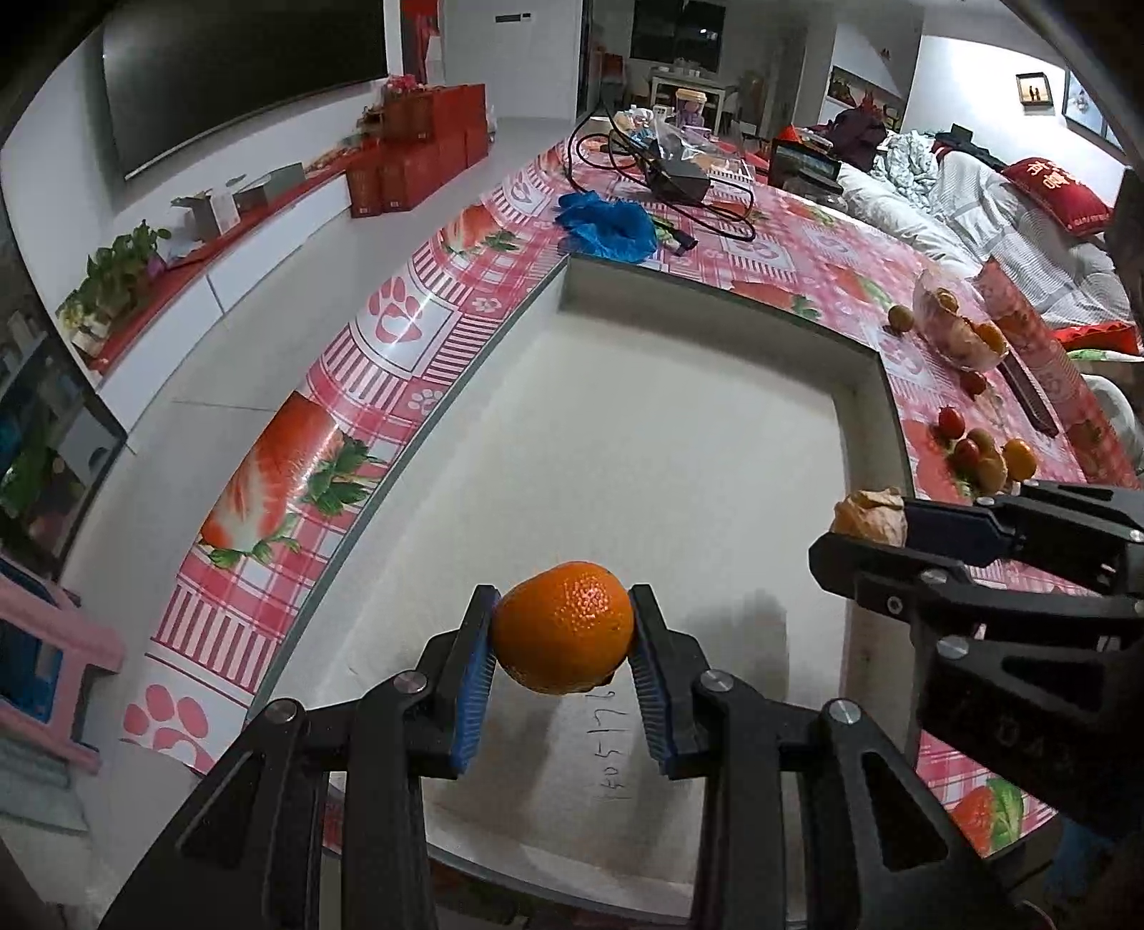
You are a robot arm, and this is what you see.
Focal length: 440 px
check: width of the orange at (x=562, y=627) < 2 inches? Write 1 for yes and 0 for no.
1

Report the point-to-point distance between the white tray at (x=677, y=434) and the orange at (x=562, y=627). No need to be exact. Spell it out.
five inches

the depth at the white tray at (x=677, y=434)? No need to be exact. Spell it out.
eight inches

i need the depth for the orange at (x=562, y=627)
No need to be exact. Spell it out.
four inches

